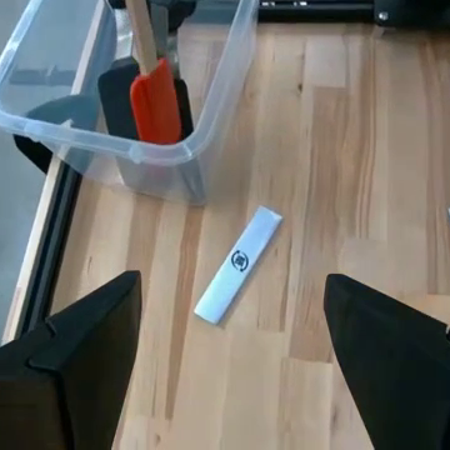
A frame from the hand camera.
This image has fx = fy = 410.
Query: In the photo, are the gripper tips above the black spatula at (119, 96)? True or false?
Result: False.
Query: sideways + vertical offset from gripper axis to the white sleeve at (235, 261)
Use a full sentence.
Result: The alignment correction needed for the white sleeve at (235, 261) in the gripper's own frame is 2.4 cm right and 10.7 cm down.
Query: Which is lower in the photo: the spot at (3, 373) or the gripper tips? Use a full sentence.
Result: The spot at (3, 373) is lower in the photo.
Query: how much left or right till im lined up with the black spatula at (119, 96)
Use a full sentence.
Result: The off-center distance of the black spatula at (119, 96) from the gripper centerline is 8.3 cm left.
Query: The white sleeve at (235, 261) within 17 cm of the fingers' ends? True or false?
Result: false
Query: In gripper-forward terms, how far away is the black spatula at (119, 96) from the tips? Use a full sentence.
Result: The forward distance from the fingertips along the gripper's pointing direction to the black spatula at (119, 96) is 28.6 cm.
